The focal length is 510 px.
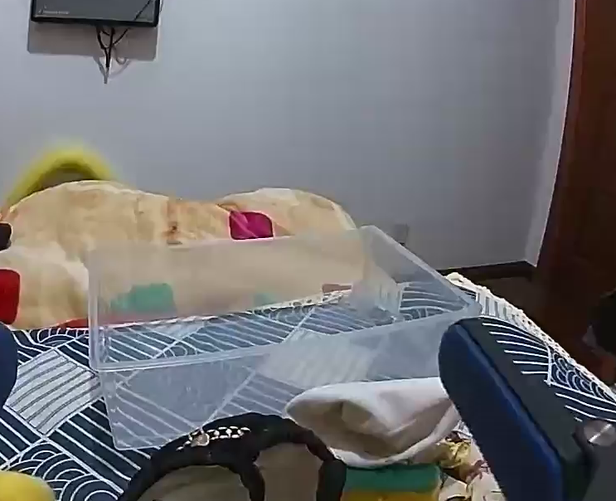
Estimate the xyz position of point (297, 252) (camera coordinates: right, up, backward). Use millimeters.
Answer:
(-10, -2, -458)

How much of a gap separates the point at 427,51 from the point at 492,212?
849 mm

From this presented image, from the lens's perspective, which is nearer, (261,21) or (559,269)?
(261,21)

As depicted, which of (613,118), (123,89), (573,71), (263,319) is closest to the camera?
(263,319)

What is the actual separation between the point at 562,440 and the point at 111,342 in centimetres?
38.0

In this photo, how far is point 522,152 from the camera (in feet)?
7.464

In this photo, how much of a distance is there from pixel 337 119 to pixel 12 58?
45.12 inches

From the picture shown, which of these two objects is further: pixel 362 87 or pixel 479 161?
pixel 479 161

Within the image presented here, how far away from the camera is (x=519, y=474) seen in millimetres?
83

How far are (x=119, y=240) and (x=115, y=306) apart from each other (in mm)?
423

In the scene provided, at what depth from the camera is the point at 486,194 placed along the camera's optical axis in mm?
2261

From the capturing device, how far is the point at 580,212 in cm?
218.7

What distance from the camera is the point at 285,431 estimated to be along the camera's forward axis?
22.0cm

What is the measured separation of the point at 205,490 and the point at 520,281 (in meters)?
2.485

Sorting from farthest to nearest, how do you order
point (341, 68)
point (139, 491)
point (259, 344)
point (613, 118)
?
point (613, 118), point (341, 68), point (259, 344), point (139, 491)

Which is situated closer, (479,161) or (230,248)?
(230,248)

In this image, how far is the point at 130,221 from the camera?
83.7 centimetres

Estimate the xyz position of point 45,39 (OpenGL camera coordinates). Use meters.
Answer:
(-0.800, 0.640, -1.318)

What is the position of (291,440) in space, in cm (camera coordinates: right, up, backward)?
(-0.5, -8.6, -21.9)

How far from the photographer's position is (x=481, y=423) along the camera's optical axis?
0.326 ft

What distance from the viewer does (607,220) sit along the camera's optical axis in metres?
2.035

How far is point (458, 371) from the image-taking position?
111 millimetres

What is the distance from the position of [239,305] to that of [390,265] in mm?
140
